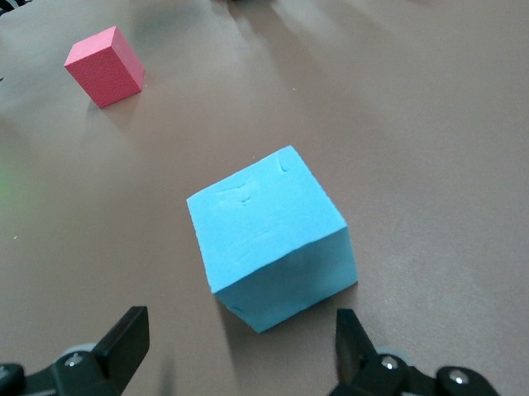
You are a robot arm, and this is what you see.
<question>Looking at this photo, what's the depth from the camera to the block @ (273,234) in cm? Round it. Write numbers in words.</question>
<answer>fourteen centimetres</answer>
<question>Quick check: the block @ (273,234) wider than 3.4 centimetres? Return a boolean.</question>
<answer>true</answer>
